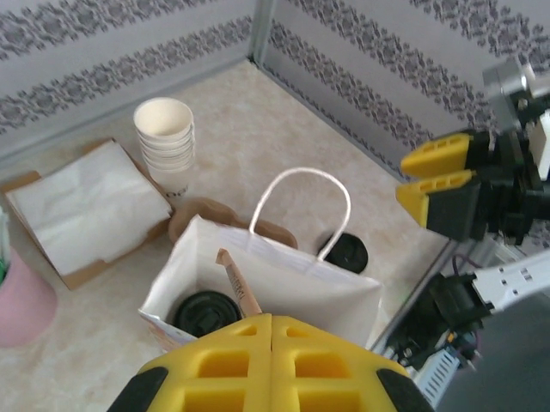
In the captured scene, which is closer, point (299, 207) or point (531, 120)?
point (531, 120)

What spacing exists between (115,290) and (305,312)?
314 millimetres

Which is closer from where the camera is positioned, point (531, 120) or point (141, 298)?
point (531, 120)

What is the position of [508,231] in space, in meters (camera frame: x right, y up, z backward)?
(0.185, -0.017, -0.259)

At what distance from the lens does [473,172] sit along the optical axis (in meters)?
0.264

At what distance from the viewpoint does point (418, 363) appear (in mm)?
578

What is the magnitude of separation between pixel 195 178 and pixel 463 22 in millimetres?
587

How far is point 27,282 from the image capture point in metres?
0.434

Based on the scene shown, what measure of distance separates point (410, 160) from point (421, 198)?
65mm

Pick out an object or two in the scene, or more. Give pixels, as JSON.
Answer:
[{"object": "thin brown paper-wrapped stick", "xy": [234, 278]}]

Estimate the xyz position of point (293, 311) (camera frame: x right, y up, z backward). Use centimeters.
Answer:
(3.5, -14.7, -48.6)

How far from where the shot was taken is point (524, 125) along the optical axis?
237 mm

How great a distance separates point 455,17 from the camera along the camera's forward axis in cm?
61.4

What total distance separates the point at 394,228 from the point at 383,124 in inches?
10.92

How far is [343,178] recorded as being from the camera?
2.579ft

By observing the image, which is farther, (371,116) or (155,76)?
(371,116)

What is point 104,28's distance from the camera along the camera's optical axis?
63.7 cm

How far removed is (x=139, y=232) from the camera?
0.562 meters
